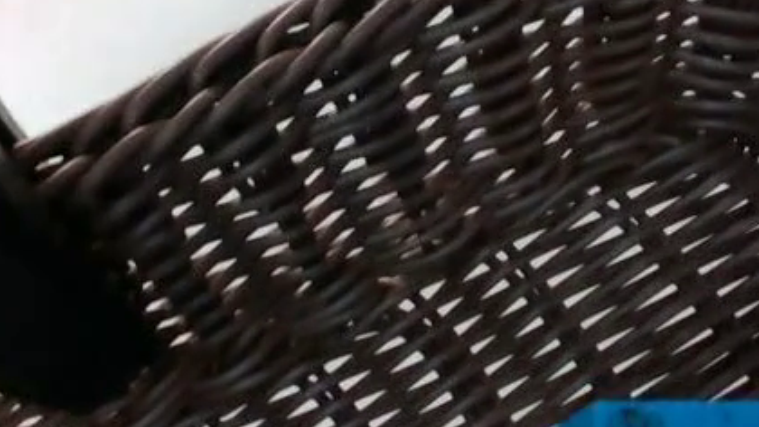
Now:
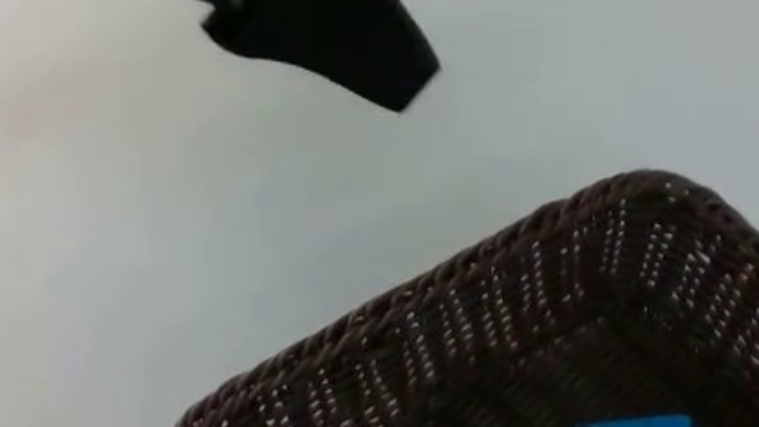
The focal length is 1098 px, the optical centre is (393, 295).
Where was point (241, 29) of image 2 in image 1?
moved
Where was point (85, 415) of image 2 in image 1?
hidden
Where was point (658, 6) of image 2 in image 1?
out of view
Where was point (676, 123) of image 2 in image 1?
out of view
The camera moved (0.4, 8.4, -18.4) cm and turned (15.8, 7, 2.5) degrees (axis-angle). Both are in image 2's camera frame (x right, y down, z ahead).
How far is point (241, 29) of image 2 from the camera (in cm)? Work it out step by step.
Match in image 1: it moved, so can't triangulate
Estimated depth ~ 30.9 cm
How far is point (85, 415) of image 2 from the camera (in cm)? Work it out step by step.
Match in image 1: hidden, so can't triangulate
Estimated depth ~ 53.6 cm
